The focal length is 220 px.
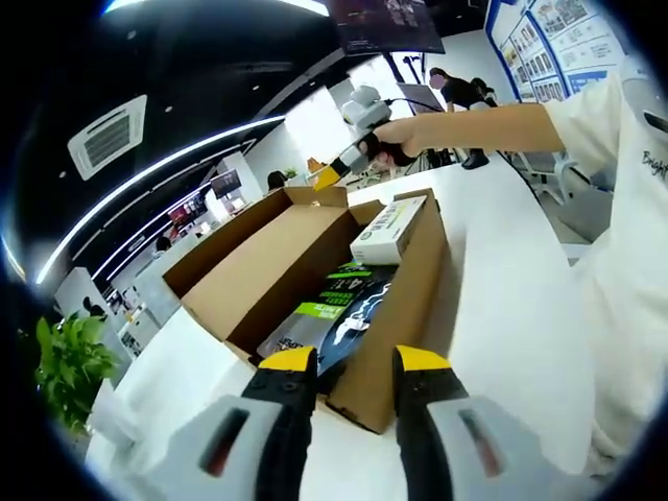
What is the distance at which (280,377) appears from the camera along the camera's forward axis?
3.17 inches

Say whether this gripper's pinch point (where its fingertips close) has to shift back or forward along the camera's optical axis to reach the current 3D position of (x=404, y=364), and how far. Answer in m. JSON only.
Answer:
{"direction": "back", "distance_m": 0.033}

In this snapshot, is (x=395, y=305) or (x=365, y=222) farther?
(x=365, y=222)

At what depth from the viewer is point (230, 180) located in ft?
10.176

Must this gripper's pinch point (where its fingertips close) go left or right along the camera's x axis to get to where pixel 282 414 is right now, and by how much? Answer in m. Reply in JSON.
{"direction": "left", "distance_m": 0.020}

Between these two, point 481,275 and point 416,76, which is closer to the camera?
point 481,275

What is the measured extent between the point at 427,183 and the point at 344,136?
15.403ft

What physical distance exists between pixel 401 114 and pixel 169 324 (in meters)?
4.877

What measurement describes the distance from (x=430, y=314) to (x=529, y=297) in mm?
118

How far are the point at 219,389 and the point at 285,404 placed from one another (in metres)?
0.307

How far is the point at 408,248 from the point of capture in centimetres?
19.0

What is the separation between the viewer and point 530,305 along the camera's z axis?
0.541 feet

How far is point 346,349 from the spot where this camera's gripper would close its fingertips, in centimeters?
3.5

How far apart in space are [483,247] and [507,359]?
0.177m

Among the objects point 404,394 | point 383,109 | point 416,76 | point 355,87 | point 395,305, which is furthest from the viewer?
point 355,87

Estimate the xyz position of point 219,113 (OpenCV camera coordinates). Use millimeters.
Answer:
(-2286, -2451, 2750)

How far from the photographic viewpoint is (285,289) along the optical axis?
26.2cm

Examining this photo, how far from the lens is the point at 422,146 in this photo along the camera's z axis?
12.39 inches

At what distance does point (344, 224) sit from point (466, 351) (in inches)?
10.55

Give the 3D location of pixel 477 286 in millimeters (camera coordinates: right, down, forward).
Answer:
(151, 39, 227)

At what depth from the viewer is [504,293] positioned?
19.7cm

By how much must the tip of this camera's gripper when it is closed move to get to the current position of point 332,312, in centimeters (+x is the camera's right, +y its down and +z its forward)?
(-1.4, 0.6, 7.9)

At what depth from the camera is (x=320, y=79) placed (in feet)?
12.359

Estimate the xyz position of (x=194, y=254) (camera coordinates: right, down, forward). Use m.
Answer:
(-0.248, 0.001, 0.287)

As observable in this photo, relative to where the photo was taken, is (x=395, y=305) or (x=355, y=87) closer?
(x=395, y=305)

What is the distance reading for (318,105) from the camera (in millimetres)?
4333

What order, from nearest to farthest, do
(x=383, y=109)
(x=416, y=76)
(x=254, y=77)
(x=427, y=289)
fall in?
(x=427, y=289)
(x=383, y=109)
(x=416, y=76)
(x=254, y=77)
